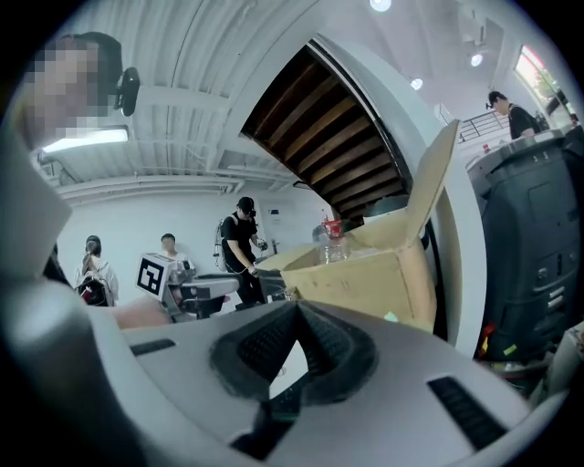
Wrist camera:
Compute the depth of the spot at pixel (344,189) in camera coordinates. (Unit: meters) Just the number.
2.25
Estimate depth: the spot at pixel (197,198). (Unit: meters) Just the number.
2.24
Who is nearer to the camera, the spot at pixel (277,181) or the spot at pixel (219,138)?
spot at pixel (219,138)
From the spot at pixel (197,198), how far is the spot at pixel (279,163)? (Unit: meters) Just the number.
1.74
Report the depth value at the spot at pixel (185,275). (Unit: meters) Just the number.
0.22
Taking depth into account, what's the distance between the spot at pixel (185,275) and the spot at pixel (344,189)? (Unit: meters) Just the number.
2.43
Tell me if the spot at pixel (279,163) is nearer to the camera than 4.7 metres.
yes
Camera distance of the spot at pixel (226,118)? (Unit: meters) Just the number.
1.14
